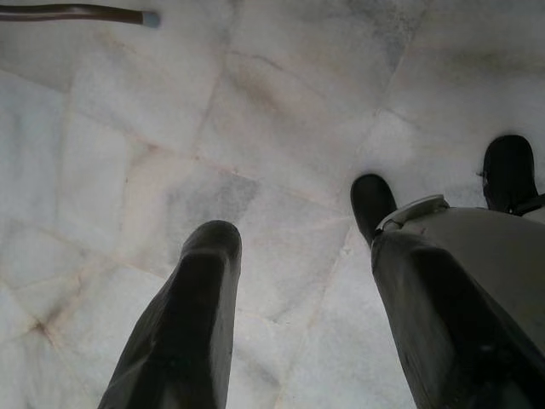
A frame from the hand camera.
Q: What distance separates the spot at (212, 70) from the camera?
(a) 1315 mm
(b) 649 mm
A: b
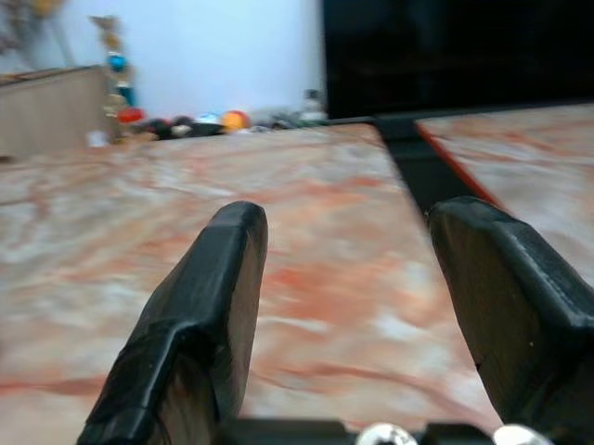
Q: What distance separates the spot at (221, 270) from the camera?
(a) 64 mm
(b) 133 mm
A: a
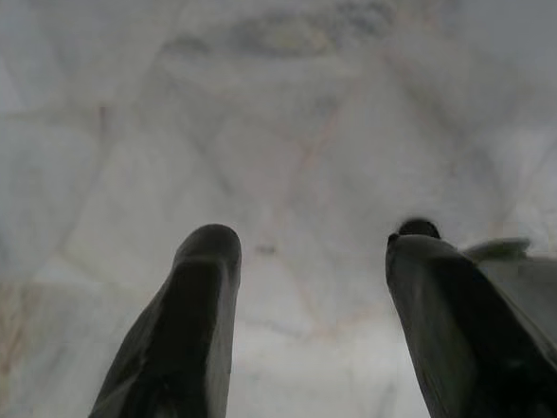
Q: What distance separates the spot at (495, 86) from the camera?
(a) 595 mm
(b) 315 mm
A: a
